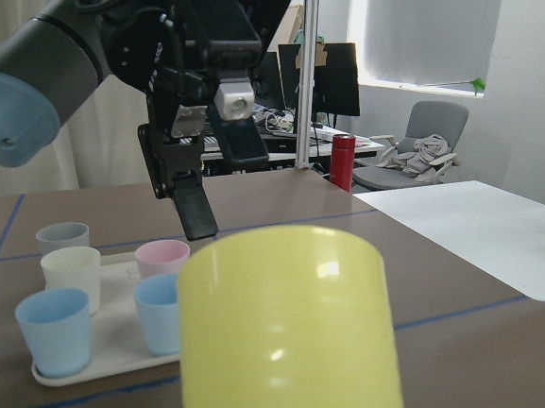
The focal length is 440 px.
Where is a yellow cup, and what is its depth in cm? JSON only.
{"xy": [290, 370], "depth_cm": 10.8}
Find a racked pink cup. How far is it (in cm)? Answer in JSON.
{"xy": [164, 255], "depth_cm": 64.0}
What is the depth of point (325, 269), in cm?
11.8
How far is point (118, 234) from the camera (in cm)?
88.1
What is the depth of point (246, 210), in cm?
100.8
